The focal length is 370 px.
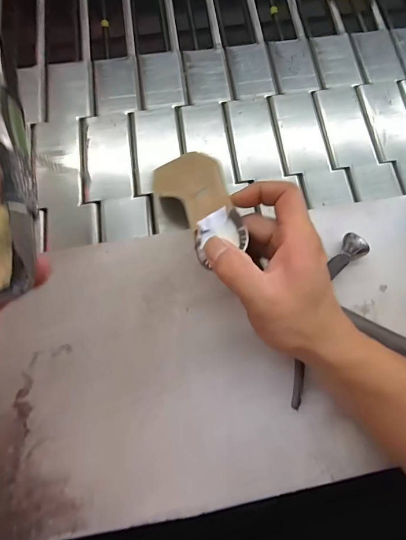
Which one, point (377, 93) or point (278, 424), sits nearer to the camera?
point (278, 424)

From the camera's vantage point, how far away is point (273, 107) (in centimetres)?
48.6

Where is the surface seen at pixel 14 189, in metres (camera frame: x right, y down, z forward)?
(-0.111, -0.049, 0.222)

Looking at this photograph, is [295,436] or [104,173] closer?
[295,436]

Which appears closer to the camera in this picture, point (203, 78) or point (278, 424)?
point (278, 424)

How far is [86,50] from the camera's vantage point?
20.52 inches

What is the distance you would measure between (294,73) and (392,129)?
0.521 feet

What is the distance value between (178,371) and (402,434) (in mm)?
191

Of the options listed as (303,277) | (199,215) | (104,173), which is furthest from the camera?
(104,173)

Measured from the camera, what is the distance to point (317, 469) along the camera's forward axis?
33.3 cm

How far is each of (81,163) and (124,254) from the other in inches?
6.55

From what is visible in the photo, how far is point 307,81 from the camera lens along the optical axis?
0.495m

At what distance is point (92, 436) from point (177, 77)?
17.64 inches

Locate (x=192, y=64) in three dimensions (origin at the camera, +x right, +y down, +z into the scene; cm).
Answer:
(-1.5, -29.6, 50.6)

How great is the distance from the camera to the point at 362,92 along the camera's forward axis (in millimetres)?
489

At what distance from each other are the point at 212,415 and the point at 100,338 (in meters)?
0.125

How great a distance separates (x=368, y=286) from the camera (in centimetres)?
36.8

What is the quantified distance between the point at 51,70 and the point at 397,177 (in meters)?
0.495

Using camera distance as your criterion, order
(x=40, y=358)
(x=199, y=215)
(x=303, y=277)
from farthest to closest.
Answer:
(x=40, y=358) → (x=199, y=215) → (x=303, y=277)

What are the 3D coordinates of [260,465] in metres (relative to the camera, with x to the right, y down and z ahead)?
(0.052, 0.172, 0.337)

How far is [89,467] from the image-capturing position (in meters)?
0.335

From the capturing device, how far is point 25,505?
331 mm

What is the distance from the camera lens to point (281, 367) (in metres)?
0.354
